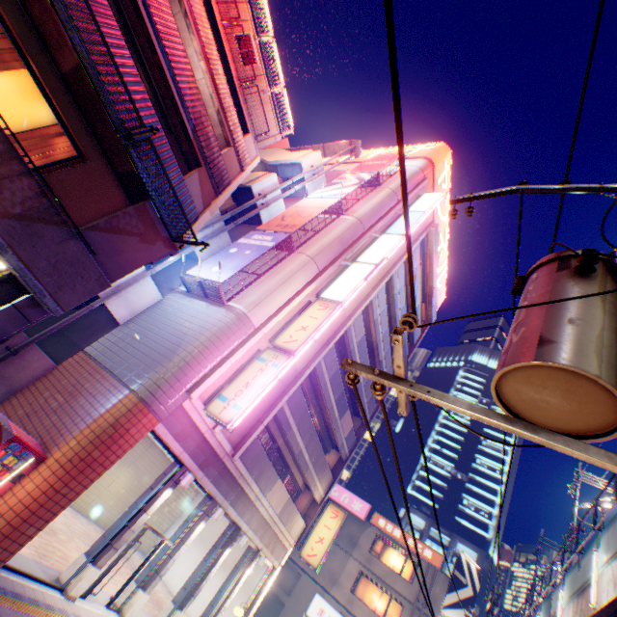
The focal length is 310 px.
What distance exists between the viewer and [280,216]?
17.1 metres

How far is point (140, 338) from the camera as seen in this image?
39.0 ft

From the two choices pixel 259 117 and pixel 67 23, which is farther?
pixel 259 117

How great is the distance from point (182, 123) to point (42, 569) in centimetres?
1382

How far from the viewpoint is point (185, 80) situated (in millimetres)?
9875

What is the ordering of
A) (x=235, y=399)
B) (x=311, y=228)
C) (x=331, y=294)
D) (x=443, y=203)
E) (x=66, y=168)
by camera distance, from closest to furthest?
1. (x=66, y=168)
2. (x=235, y=399)
3. (x=331, y=294)
4. (x=311, y=228)
5. (x=443, y=203)

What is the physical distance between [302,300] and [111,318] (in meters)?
8.55

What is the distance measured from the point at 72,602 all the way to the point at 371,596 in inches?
925

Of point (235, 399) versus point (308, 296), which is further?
point (308, 296)

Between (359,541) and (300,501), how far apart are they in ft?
34.2

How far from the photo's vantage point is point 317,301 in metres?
14.4

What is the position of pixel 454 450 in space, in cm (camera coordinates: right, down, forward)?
(2718, 2646, 5741)

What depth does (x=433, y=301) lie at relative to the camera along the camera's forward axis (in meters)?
29.4

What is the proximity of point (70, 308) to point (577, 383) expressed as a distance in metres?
8.25

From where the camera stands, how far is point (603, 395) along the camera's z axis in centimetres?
204

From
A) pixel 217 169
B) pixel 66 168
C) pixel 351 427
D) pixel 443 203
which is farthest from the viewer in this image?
pixel 443 203

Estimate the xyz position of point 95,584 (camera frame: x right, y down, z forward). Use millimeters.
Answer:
(-6632, 8617, 9625)

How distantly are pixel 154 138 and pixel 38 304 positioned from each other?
15.8ft

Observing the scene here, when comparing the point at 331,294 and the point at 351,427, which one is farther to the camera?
the point at 351,427

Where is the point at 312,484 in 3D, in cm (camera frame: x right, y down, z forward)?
(26, 1062, 1862)

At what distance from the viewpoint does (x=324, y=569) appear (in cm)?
2528

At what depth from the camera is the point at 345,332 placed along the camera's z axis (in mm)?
18094

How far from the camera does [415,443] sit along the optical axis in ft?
197
